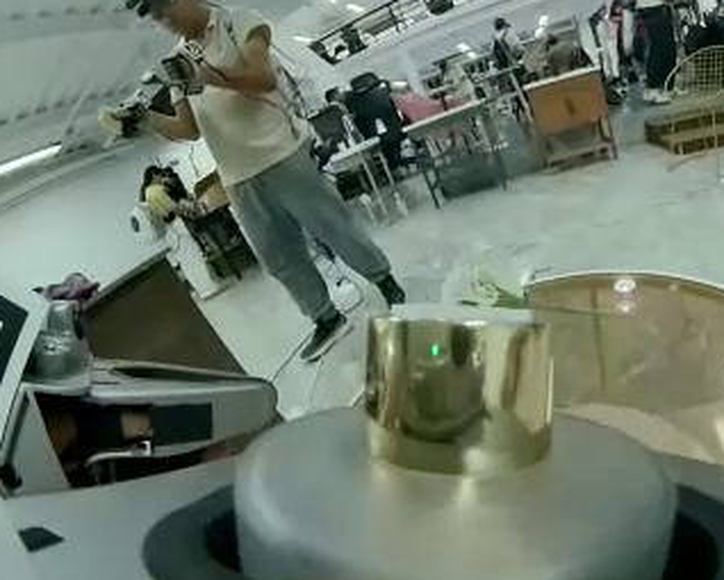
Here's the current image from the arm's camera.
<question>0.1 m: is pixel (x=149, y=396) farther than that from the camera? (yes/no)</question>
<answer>yes</answer>
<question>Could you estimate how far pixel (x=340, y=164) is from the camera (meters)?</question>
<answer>approx. 2.99 m</answer>
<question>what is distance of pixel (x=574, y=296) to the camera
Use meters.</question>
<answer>approx. 0.46 m</answer>
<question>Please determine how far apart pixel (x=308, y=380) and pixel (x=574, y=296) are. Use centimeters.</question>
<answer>approx. 128 cm</answer>
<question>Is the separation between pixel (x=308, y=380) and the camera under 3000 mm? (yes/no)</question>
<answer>yes</answer>
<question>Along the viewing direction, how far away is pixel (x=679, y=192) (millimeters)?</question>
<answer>approx. 1254 mm</answer>
